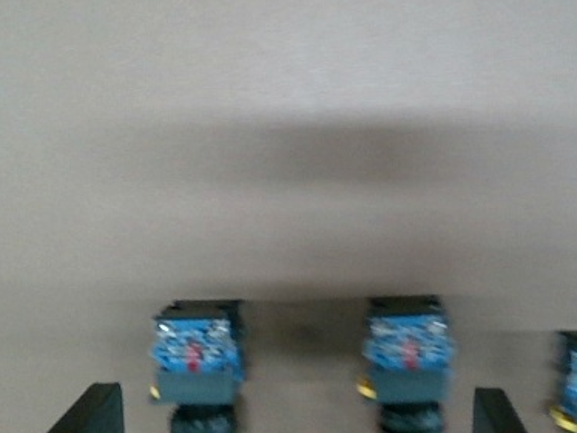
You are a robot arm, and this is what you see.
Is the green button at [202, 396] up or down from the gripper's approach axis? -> down
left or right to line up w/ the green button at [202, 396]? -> left
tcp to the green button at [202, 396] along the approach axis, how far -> around 9.0 cm
